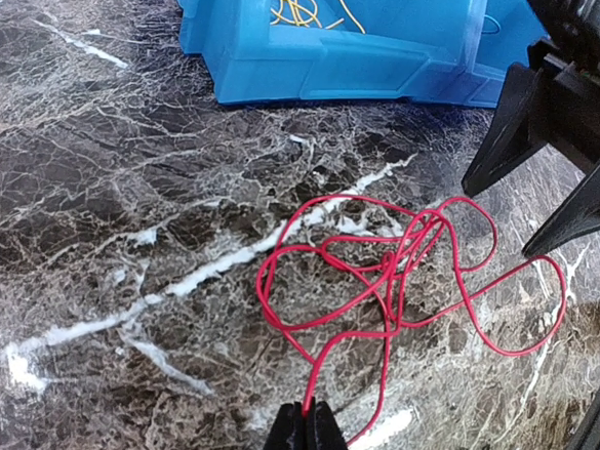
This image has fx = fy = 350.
Estimate the distance from the camera to point [35, 447]. In cm, please. 7.9 cm
camera to point [32, 353] distance pls
In cm, please. 9.3 cm
Next: point [342, 110] or point [258, 266], which is closer to the camera? point [258, 266]
Which is farther away in this picture, point [390, 94] or point [510, 200]? point [510, 200]
Estimate, in the real 3D scene, the distance from point [35, 447] to point [390, 94]. In cm, please. 23.6 cm
Checking: how far is point [537, 215] from my camera right now in cm? 26.6 cm
I'd like to know the distance between point [342, 110] and point [510, 200]. In cm, please. 16.0 cm
